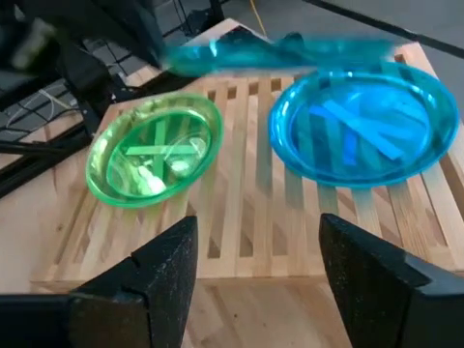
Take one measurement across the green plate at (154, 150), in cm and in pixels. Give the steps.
True size ≈ 15.6 cm
Opposite edges: (88, 184), (220, 117)
Size in pixels = sqrt((220 - 88)^2 + (184 - 117)^2) = 148 px
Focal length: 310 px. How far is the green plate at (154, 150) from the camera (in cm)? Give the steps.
Depth = focal length * true size / size in pixels = 310 * 15.6 / 148 = 32.7 cm
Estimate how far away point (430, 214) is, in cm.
23.0
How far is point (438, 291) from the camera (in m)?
0.058
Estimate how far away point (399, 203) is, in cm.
23.9
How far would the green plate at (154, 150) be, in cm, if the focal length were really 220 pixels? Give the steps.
Depth = focal length * true size / size in pixels = 220 * 15.6 / 148 = 23.2 cm
